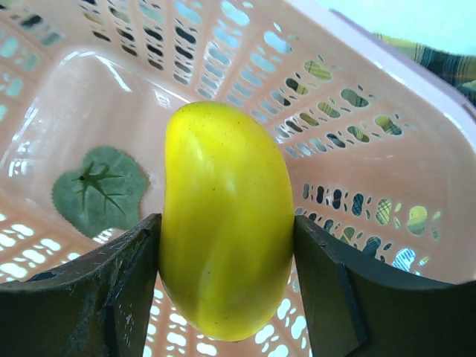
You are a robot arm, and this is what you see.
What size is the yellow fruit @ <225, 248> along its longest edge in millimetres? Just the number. 100
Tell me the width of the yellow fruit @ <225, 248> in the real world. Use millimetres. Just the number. 56
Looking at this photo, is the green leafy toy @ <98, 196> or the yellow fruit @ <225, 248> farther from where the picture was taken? green leafy toy
